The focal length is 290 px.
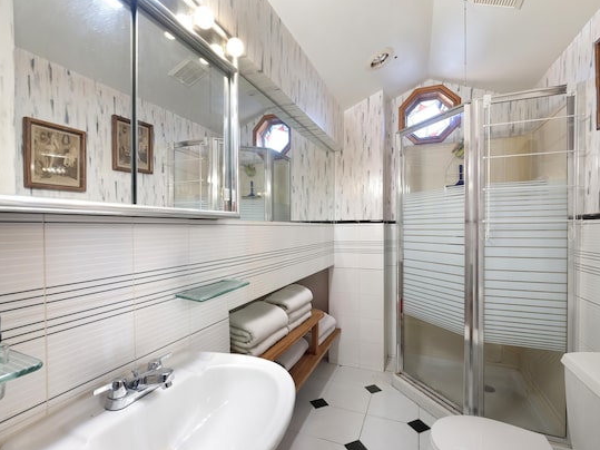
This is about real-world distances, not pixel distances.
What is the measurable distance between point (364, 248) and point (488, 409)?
52.6 inches

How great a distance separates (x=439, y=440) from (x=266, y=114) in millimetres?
1853

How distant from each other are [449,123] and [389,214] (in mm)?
907

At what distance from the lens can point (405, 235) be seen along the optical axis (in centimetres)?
232

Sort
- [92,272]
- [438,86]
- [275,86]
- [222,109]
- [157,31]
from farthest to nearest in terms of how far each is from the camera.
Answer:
[438,86]
[275,86]
[222,109]
[157,31]
[92,272]

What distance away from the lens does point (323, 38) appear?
5.89 ft

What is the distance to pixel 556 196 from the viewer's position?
5.49 ft

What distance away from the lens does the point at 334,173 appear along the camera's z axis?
2728 mm

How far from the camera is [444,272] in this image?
200cm

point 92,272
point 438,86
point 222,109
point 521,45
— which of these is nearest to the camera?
point 92,272

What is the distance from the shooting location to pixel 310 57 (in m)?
1.91

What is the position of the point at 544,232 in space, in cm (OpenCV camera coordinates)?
(142, 4, 169)

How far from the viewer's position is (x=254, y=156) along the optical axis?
1786mm

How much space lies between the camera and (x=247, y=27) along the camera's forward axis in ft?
4.23

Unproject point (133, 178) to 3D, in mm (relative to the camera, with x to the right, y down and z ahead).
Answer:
(-486, -135, 847)

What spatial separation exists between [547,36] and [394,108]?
3.84 ft

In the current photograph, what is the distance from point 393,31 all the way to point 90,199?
6.73 feet

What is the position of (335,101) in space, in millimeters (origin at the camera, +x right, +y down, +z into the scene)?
(300, -1036, 2456)

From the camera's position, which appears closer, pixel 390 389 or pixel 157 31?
pixel 157 31

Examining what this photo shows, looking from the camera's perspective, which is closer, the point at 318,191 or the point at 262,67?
the point at 262,67

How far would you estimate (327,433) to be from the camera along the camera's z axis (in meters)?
1.76

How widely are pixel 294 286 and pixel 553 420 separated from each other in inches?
67.8
